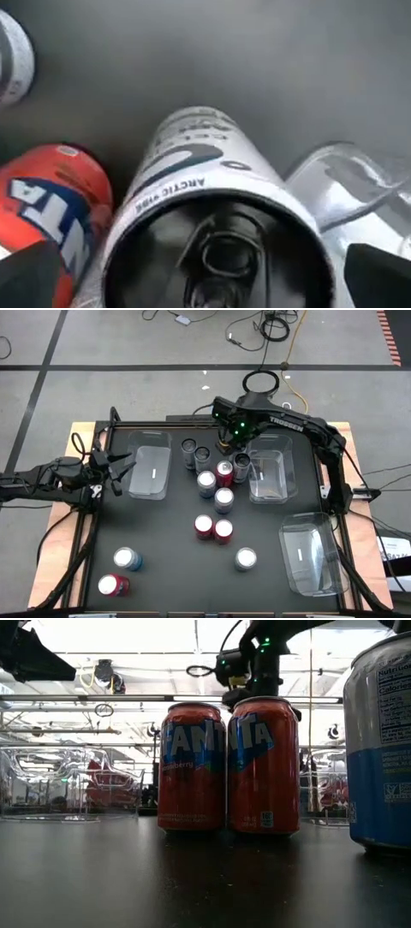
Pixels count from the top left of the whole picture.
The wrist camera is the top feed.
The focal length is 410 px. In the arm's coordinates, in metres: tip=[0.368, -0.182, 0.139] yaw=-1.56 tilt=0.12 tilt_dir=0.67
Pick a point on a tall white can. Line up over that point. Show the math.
Tall white can: at (200, 269)
Going straight down, the gripper lands at: (202, 253)
Error right in the image ~ 0.000 m
Error up in the image ~ 0.000 m
Image right, in the arm's axes = (cos(yaw), sin(yaw)) = (cos(-1.56), sin(-1.56)) = (0.011, -1.000)
Image up, in the arm's axes = (-sin(yaw), cos(yaw)) = (1.000, 0.011)
Move = error right * image right + error up * image up = 0.000 * (0.011, -1.000) + 0.000 * (1.000, 0.011) = (0.000, 0.000) m
Goal = tip + move = (0.368, -0.182) + (0.000, 0.000) = (0.368, -0.182) m
Length of the move = sqrt(0.000**2 + 0.000**2) = 0.000 m
Already lined up (within 0.02 m)? 0.000 < 0.02, so yes
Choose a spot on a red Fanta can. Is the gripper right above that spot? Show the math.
Red Fanta can: at (32, 212)
Going straight down, the gripper lands at: (202, 253)
Error right in the image ~ -0.064 m
Error up in the image ~ -0.005 m (measured in the arm's xy plane; from this camera angle, the point appears above the landing spot)
Image right, in the arm's axes = (cos(yaw), sin(yaw)) = (cos(-1.56), sin(-1.56)) = (0.011, -1.000)
Image up, in the arm's axes = (-sin(yaw), cos(yaw)) = (1.000, 0.011)
Move = error right * image right + error up * image up = -0.064 * (0.011, -1.000) + (-0.005) * (1.000, 0.011) = (-0.006, 0.064) m
Goal = tip + move = (0.368, -0.182) + (-0.006, 0.064) = (0.362, -0.118) m
Length of the move = sqrt((-0.006)**2 + 0.064**2) = 0.064 m
Lined up (within 0.02 m)? 0.064 >= 0.02, so no
